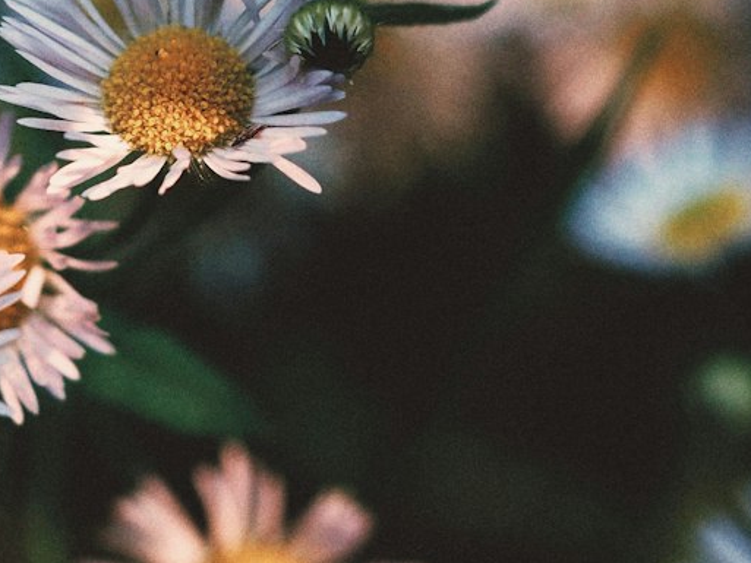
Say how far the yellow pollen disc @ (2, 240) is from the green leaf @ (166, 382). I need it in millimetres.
15 millimetres

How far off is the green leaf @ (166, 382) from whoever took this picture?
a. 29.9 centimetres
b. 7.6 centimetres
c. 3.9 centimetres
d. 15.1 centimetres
d.

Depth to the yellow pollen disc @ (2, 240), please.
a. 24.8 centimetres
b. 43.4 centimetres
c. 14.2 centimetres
c.

